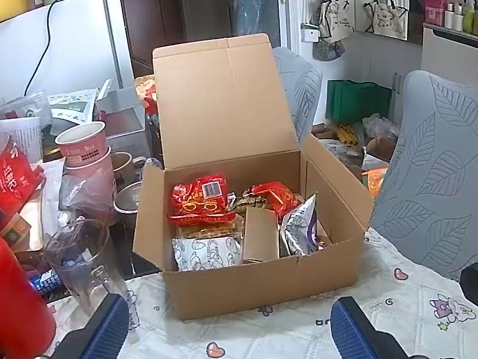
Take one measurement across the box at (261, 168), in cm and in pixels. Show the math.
True span ~ 27.6 cm
Edges: (141, 190), (333, 155)
Span in pixels = sqrt((333 - 141)**2 + (190 - 155)**2) = 195 px
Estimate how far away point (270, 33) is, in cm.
188.3
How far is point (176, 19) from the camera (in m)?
3.377
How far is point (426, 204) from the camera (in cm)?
63.0
